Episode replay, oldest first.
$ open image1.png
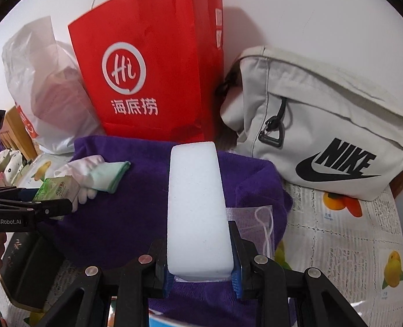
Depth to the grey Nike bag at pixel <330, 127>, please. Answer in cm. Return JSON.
{"result_cm": 17.2}
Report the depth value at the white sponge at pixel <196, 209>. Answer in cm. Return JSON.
{"result_cm": 9.0}
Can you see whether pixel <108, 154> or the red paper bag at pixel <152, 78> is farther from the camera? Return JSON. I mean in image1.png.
{"result": "pixel <108, 154>"}
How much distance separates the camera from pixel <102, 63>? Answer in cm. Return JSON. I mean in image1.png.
{"result_cm": 21.5}
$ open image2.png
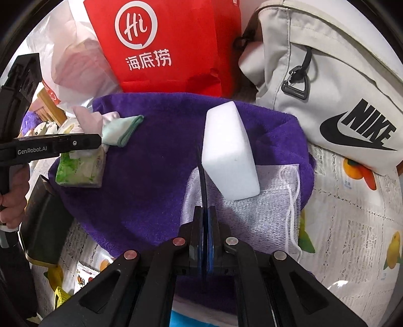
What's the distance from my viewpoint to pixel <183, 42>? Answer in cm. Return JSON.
{"result_cm": 14.1}
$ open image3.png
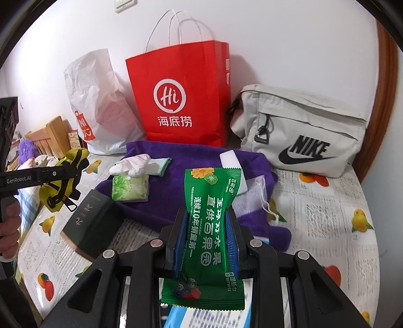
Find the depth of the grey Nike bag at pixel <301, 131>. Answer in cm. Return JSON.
{"result_cm": 27.6}
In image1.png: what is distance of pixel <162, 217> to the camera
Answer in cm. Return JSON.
{"result_cm": 21.7}
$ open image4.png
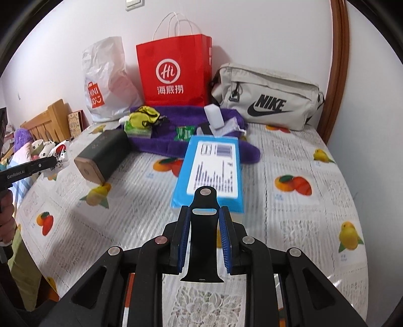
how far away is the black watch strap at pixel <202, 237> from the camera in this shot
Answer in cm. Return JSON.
{"result_cm": 11.2}
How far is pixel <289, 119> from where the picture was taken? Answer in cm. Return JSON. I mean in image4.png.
{"result_cm": 41.1}
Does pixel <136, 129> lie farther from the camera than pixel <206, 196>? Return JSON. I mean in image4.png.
{"result": true}
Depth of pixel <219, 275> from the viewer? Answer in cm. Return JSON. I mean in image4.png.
{"result_cm": 16.2}
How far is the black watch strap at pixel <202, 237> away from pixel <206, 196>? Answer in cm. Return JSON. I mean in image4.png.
{"result_cm": 3.6}
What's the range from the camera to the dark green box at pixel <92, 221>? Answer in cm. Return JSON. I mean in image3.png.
{"result_cm": 20.6}
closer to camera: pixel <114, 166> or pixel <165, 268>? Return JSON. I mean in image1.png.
{"result": "pixel <165, 268>"}
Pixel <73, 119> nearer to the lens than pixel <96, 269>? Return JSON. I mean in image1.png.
{"result": false}
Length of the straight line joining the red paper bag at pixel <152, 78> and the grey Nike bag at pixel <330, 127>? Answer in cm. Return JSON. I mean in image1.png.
{"result_cm": 23.3}
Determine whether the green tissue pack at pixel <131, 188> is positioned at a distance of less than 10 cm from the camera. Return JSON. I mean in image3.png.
{"result": false}
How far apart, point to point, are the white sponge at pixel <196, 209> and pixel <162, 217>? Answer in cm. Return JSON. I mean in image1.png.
{"result_cm": 14.3}
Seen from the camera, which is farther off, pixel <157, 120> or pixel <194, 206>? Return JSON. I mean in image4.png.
{"result": "pixel <157, 120>"}
